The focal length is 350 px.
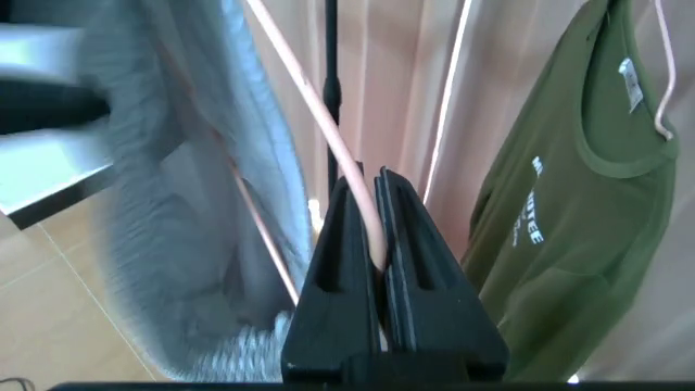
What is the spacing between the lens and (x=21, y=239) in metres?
1.330

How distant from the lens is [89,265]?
4.141ft

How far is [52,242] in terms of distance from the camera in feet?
4.377

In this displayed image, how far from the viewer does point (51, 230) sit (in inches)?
54.08

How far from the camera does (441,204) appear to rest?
0.902m

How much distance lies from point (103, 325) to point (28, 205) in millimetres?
708

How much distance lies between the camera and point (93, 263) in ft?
4.155

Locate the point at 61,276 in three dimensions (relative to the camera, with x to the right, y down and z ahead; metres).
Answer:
(-0.985, 0.287, 1.220)

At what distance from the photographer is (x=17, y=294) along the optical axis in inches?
46.19

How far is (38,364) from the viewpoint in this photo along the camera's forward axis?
101.9 centimetres

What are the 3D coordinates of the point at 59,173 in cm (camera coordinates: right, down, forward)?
(-121.5, -8.8, 149.5)

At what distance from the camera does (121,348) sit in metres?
1.046

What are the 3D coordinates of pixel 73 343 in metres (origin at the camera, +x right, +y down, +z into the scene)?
(-0.819, 0.453, 1.058)
